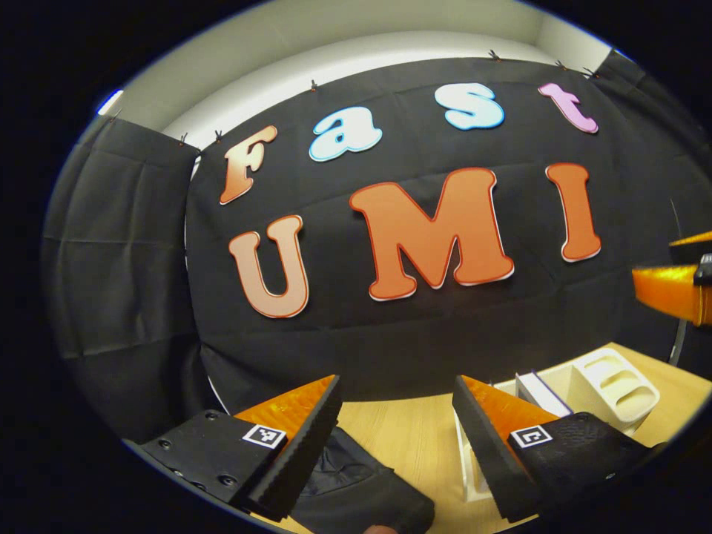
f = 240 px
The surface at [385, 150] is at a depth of 60.4 cm.
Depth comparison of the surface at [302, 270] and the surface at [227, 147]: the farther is the surface at [227, 147].
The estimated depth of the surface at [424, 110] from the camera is 55.1 cm.
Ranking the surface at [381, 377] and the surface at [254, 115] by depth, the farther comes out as the surface at [254, 115].
